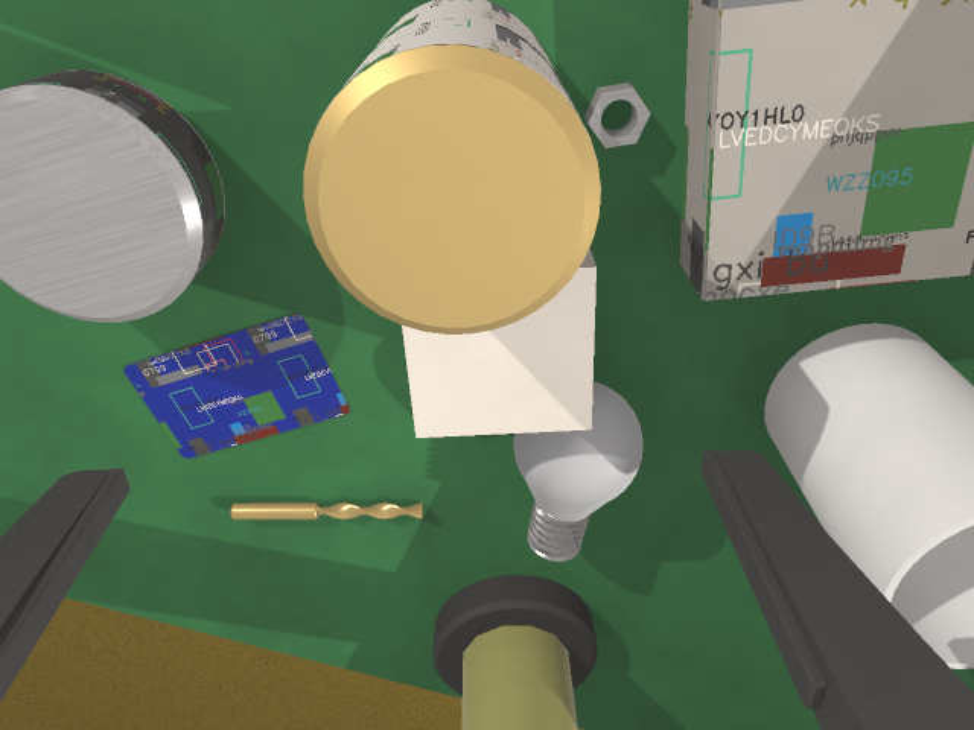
Is the can at (452,174) higher or lower than the gripper's aim point in the wrist camera, and by what distance in millimetres? Roughly is fine. Answer: It's 27 mm up.
Looking down the gripper's axis, how far ahead of the tips is the can at (102,196) in millimetres? Roughly is fine. Answer: 155 mm ahead.
In the tool frame, what's the up/down move from the current aim to the drill bit in millimetres? Roughly is fine. Answer: 171 mm down in the wrist view.
Looking at this wrist-camera photo, should the end effector go up or down to be pointed right at the bulb? Answer: Down.
Advance the TCP 100 mm along its approach direction: would it remain short of the nut? Reply YES or NO. Answer: YES
Check which is nearer my gripper tips — the cube or the mug. Answer: the cube
What's the remaining forward stroke to the card in millimetres? Roughly is fine. Answer: Estimated 190 mm.
